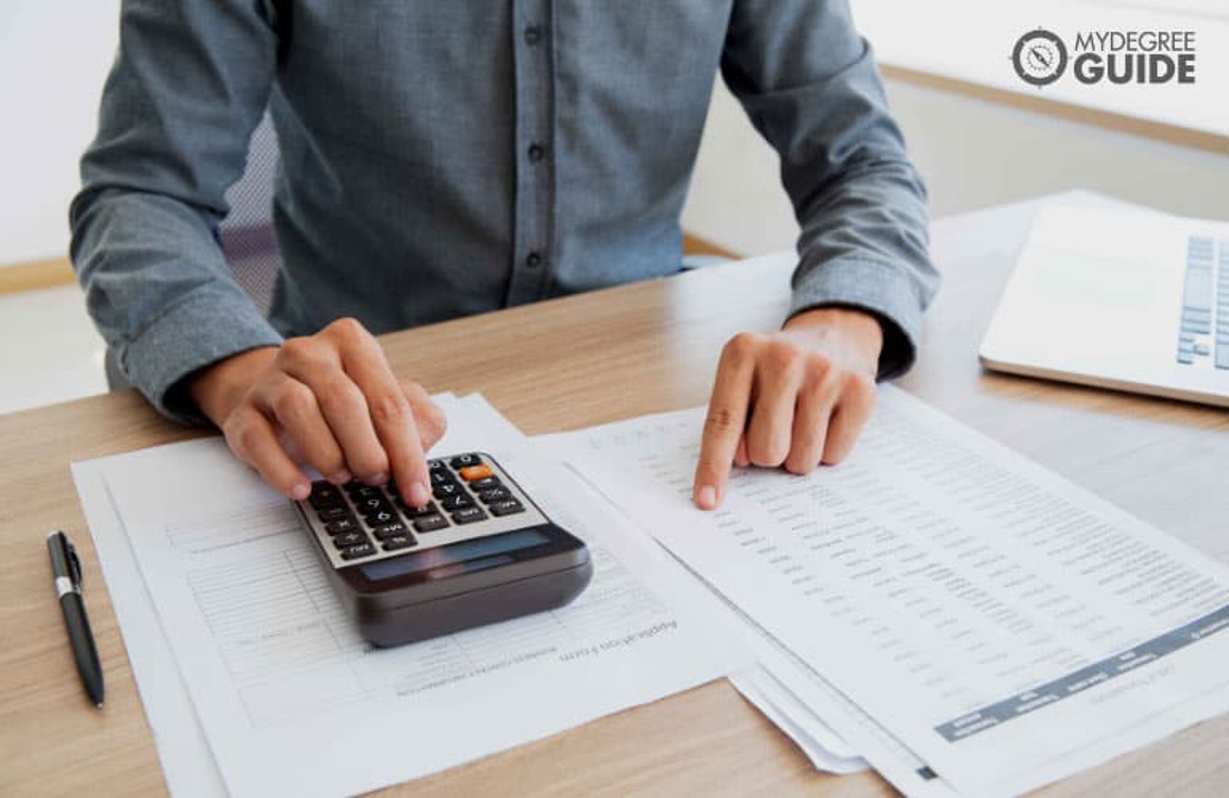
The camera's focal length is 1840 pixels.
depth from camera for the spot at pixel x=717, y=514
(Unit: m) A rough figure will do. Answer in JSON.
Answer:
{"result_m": 1.03}
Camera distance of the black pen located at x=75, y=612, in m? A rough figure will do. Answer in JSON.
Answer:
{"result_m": 0.92}
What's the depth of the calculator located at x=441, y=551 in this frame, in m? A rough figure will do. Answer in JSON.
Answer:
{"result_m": 0.93}
